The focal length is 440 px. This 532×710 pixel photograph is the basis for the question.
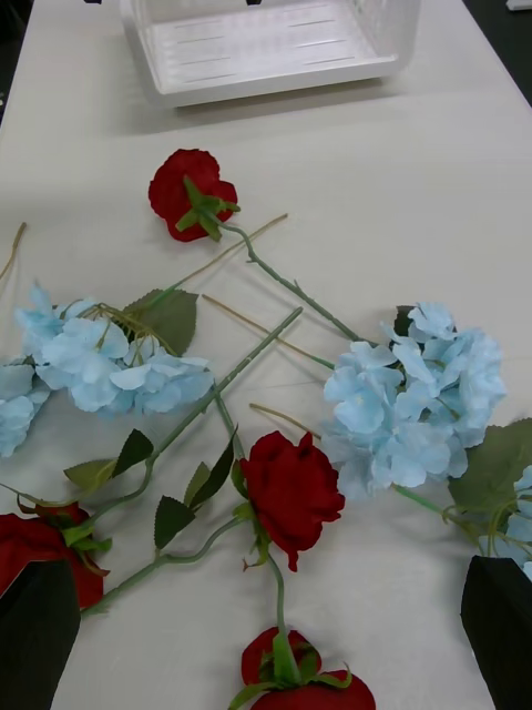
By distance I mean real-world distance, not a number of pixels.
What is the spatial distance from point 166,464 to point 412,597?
0.219 m

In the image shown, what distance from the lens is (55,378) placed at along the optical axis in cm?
34.9

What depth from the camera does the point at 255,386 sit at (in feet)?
1.329

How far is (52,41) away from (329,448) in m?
0.798

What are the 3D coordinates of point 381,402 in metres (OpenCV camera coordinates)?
(0.083, 0.031, 0.298)

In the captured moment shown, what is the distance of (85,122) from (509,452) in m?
0.649

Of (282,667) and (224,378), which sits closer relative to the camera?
(282,667)

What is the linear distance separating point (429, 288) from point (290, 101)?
352 mm

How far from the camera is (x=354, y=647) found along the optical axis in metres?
0.308

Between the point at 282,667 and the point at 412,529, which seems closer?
the point at 282,667

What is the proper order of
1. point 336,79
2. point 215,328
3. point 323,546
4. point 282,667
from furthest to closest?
point 336,79
point 215,328
point 323,546
point 282,667

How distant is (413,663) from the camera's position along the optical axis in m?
0.302

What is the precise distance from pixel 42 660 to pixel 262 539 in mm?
253

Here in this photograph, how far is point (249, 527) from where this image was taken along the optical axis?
348mm

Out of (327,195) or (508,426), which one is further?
(327,195)

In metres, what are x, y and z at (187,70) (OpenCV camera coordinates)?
(-0.107, -0.421, 0.635)

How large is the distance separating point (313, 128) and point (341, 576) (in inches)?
20.96

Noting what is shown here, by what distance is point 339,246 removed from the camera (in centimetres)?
48.0

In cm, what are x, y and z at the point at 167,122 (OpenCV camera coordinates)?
(-12.7, -32.1, 59.4)

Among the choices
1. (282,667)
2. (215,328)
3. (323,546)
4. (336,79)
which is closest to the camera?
(282,667)

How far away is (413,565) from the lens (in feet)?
1.086

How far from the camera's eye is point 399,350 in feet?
1.023

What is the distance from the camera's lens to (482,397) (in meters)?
0.318
